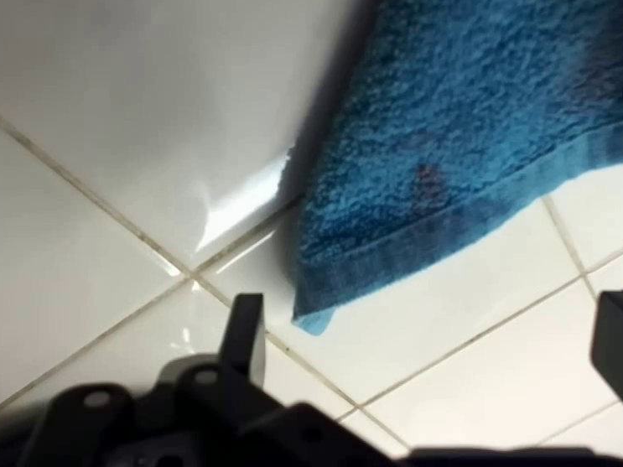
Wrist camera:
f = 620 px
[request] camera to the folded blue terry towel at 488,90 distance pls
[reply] Around 17.1 cm.
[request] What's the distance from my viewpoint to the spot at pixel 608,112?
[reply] Around 18.2 cm.
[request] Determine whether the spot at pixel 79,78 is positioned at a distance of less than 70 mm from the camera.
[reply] No.
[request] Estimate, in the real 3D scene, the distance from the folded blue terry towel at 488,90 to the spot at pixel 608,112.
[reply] Around 4.1 cm.
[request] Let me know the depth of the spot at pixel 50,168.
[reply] Around 17.3 cm.
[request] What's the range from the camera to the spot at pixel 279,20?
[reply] Around 16.1 cm.
